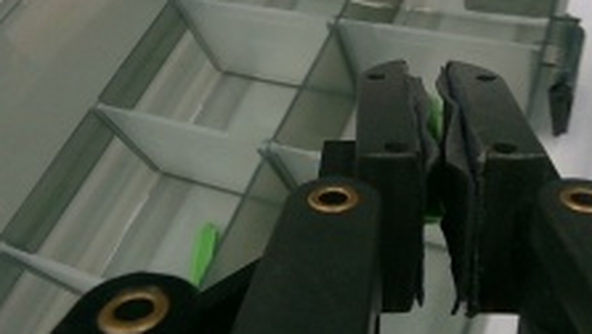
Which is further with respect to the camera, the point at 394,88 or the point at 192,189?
the point at 192,189

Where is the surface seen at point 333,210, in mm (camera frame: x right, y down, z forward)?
(5, 6, 74)

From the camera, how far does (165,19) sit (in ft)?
0.676

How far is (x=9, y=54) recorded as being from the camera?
28.3cm

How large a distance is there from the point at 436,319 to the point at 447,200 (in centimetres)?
8.2

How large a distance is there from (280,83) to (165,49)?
0.044m

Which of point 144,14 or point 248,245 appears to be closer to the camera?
point 248,245

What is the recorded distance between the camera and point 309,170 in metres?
0.164

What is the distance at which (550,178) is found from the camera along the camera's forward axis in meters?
0.078

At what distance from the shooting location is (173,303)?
0.065 metres

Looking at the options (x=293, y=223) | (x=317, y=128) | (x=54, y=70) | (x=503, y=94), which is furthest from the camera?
(x=54, y=70)

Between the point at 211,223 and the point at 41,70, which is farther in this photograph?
the point at 41,70

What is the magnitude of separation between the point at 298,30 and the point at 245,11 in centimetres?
1.9

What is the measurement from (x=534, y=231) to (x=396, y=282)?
0.023 m

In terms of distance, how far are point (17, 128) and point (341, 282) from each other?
0.228 metres

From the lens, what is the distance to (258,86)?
23.1 cm

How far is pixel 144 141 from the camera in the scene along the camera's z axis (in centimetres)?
19.9

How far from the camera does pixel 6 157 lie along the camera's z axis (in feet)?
0.816

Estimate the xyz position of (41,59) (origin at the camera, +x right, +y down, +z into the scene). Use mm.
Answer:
(-112, -49, 274)

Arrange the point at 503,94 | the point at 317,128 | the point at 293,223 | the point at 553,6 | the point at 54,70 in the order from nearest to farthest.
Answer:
the point at 293,223 < the point at 503,94 < the point at 553,6 < the point at 317,128 < the point at 54,70

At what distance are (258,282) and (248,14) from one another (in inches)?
5.84

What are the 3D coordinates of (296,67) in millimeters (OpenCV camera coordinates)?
(1, -37, 213)

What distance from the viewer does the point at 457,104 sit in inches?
3.74
